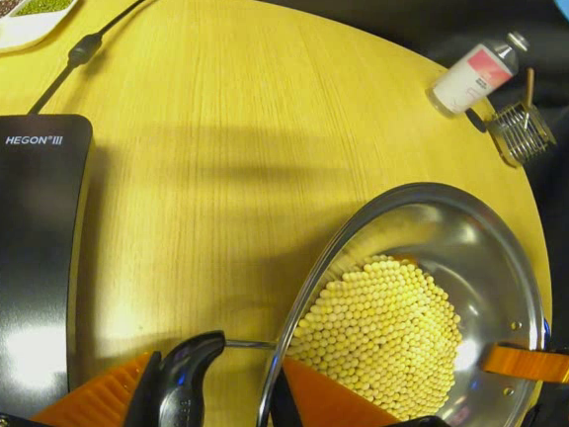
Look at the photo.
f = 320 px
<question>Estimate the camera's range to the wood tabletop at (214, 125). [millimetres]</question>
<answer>222</answer>
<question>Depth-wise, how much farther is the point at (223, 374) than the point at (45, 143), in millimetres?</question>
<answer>38</answer>
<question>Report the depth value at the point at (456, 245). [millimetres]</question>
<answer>214</answer>
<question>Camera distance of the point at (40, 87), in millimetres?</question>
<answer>177</answer>
